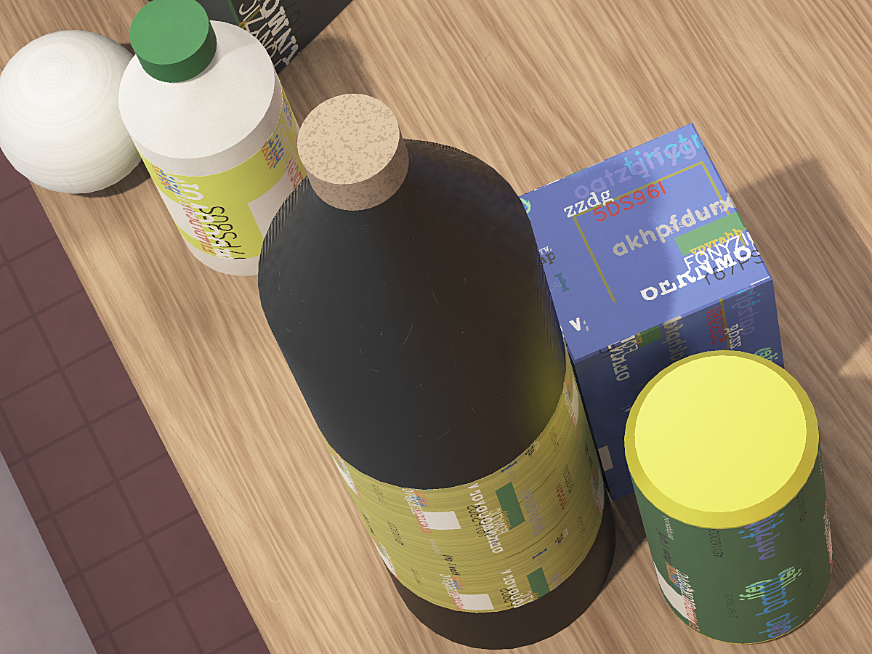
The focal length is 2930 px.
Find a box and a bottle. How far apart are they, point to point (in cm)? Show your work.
Box: pixel (647, 277), depth ≈ 101.8 cm
Bottle: pixel (210, 130), depth ≈ 109.6 cm
Offset across the image ≈ 16.8 cm
Depth offset = 109.6 - 101.8 = 7.8 cm
Straight-line distance = √(offset across the image² + depth offset²) = √(16.8² + 7.8²) = 18.5 cm
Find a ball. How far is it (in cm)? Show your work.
Position in the image: (67, 112)
Edges: (61, 30), (74, 193)
Size in the image = √((74 - 61)² + (193 - 30)²) = 164 px
Real size ≈ 6.6 cm
Depth = focal length × real size / size in the image = 2930 × 6.6 / 164 = 117.9 cm
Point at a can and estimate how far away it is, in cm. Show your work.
Position in the image: (732, 495)
Edges: (643, 520), (823, 473)
Size in the image = √((823 - 643)² + (520 - 473)²) = 186 px
Real size ≈ 6.4 cm
Depth = focal length × real size / size in the image = 2930 × 6.4 / 186 = 100.8 cm
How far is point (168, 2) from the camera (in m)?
1.083
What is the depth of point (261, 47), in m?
1.117
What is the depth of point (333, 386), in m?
0.902
